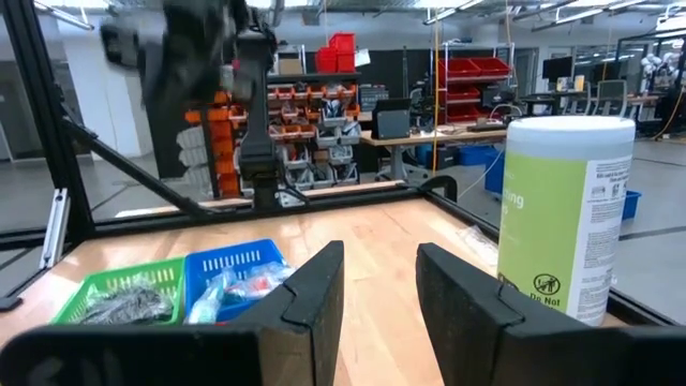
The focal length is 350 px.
Question: Straight-line distance, the spot at pixel (326, 199) to the spot at pixel (360, 223), in centimeters? Answer in a sentence.
Answer: They're about 12.9 centimetres apart.

Question: What's the camera depth reading for the spot at pixel (360, 223), in centimeters? Tell me briefly.
Answer: Around 66.7 centimetres.

Question: How far is the spot at pixel (457, 86) from me, looking through this camera, in centimeters? Tell me briefly.
Answer: Roughly 364.6 centimetres.

Question: How far is the spot at pixel (641, 190) from where the picture was taken, in centimeters? Tell me briefly.
Answer: 308.9 centimetres from the camera.

